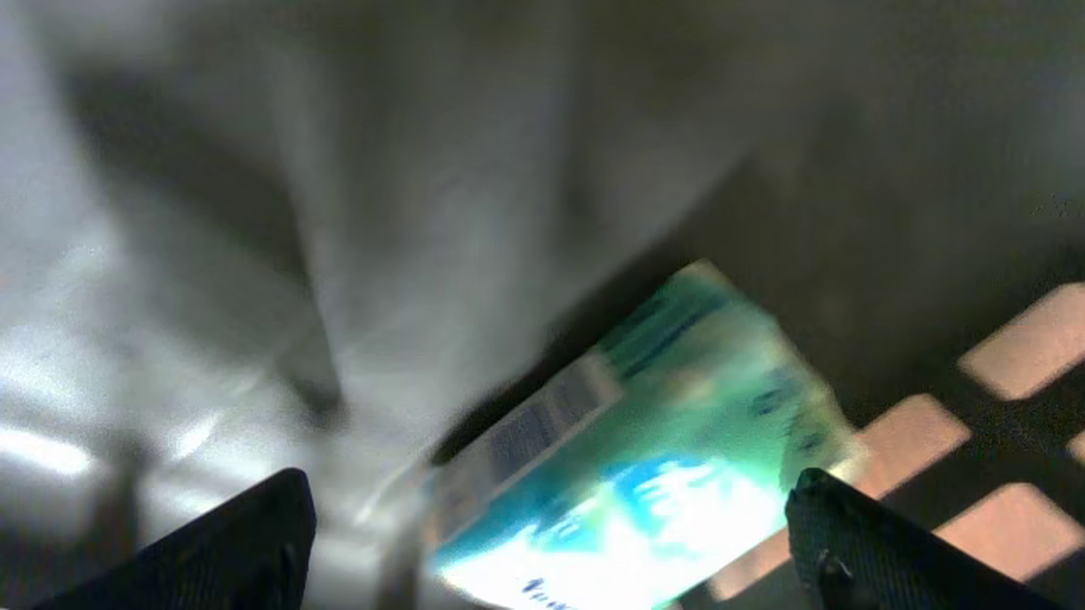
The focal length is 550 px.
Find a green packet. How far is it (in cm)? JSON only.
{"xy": [619, 488], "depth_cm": 9.2}
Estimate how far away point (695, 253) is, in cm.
10.3
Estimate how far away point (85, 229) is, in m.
0.078
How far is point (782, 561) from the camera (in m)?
0.118
